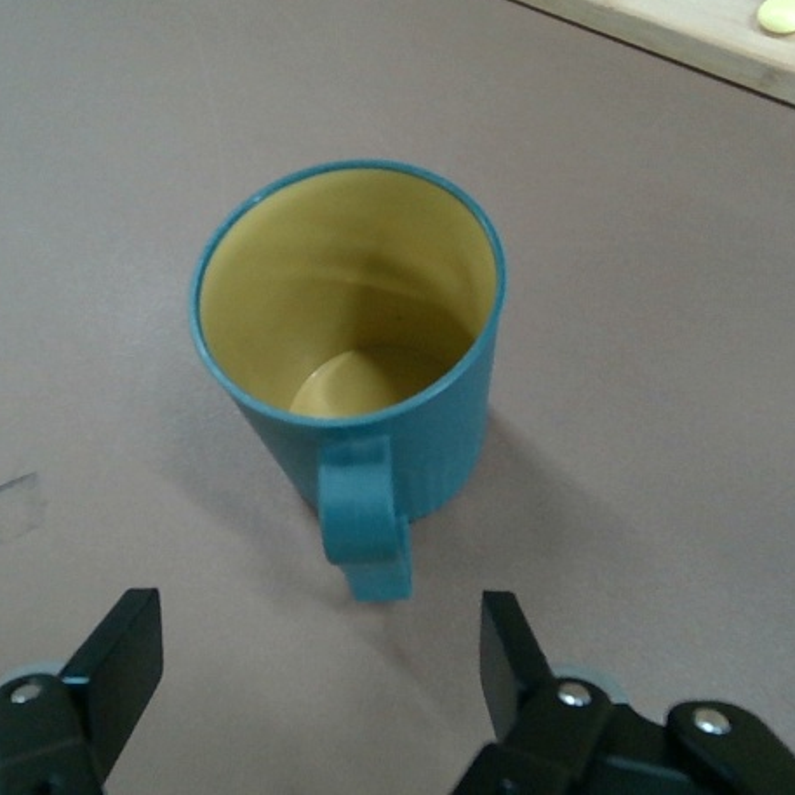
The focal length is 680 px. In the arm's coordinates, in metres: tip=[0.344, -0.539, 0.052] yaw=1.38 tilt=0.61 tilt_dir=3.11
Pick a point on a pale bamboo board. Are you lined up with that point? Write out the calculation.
Pale bamboo board: at (688, 11)
Going straight down, the gripper lands at: (353, 669)
Gap right in the image ≈ 0.169 m
Gap up in the image ≈ 0.288 m
Image right, in the arm's axes = (cos(yaw), sin(yaw)) = (cos(1.38), sin(1.38)) = (0.190, 0.982)
Image up, in the arm's axes = (-sin(yaw), cos(yaw)) = (-0.982, 0.190)
Move = gap right × image right + gap up × image up = 0.169 × (0.190, 0.982) + 0.288 × (-0.982, 0.190) = (-0.251, 0.221) m
New position = tip + move = (0.344, -0.539) + (-0.251, 0.221) = (0.093, -0.318) m
Length of the move = √((-0.251)² + 0.221²) = 0.334 m
Lined up (within 0.02 m)? 0.334 ≥ 0.02, so no
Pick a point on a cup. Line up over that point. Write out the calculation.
Cup: at (347, 291)
Going straight down, the gripper lands at: (353, 669)
Gap right in the image ≈ 0.005 m
Gap up in the image ≈ 0.117 m
Image right, in the arm's axes = (cos(yaw), sin(yaw)) = (cos(1.38), sin(1.38)) = (0.190, 0.982)
Image up, in the arm's axes = (-sin(yaw), cos(yaw)) = (-0.982, 0.190)
Move = gap right × image right + gap up × image up = 0.005 × (0.190, 0.982) + 0.117 × (-0.982, 0.190) = (-0.114, 0.027) m
New position = tip + move = (0.344, -0.539) + (-0.114, 0.027) = (0.230, -0.512) m
Length of the move = √((-0.114)² + 0.027²) = 0.117 m
Lined up to begin with (within 0.02 m)? 0.117 ≥ 0.02, so no
